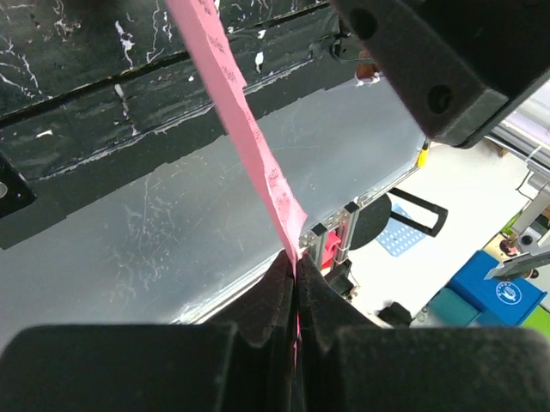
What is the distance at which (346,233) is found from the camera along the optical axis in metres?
1.00

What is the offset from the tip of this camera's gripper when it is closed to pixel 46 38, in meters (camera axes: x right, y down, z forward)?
(-0.187, -0.151, 0.154)

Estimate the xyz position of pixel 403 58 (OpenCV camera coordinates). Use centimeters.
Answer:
(3.8, -4.3, 10.6)

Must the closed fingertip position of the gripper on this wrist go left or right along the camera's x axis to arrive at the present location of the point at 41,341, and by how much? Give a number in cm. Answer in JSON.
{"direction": "left", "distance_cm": 2.9}

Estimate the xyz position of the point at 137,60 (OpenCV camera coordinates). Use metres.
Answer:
(-0.128, -0.137, 0.359)

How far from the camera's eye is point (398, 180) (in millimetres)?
1047

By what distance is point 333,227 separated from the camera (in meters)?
0.91

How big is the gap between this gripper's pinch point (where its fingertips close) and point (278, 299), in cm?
6.0

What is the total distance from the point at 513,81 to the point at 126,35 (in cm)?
33.3

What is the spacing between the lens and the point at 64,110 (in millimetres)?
350

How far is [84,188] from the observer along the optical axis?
0.41 meters

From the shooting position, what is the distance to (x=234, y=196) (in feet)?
1.94

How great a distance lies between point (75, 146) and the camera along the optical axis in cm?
37.9

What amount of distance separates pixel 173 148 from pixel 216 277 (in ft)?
1.14

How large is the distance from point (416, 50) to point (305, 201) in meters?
0.66

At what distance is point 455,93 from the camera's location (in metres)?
0.10

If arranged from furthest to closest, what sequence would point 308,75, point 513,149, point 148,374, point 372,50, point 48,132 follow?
point 513,149
point 308,75
point 48,132
point 372,50
point 148,374

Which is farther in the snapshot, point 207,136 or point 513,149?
point 513,149

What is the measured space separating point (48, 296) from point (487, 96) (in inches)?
21.10

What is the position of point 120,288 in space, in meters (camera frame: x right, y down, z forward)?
(-0.227, 0.123, 0.564)

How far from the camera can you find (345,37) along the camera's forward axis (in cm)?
51.2

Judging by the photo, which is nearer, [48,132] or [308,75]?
[48,132]

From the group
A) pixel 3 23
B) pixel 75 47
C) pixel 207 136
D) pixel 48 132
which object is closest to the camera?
pixel 3 23

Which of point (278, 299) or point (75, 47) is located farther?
point (75, 47)

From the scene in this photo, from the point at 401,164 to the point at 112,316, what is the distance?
0.77 metres

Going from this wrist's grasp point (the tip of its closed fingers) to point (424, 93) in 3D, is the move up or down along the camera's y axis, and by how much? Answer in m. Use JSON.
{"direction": "up", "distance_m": 0.052}

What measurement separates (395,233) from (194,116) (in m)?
1.41
